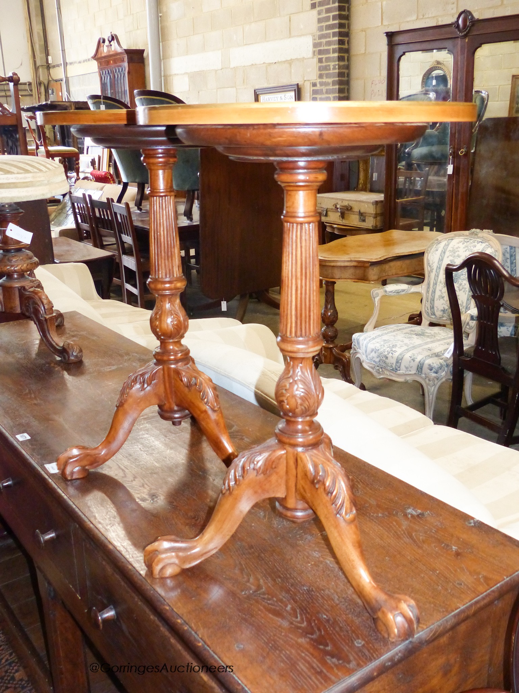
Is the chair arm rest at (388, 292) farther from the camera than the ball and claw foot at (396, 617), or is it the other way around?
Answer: the chair arm rest
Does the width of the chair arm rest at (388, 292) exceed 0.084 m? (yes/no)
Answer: no
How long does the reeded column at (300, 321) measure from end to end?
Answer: 0.5 m
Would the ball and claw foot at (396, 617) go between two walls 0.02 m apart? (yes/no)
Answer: no
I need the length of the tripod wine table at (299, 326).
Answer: 0.7 m
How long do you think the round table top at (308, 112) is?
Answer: 0.4 m
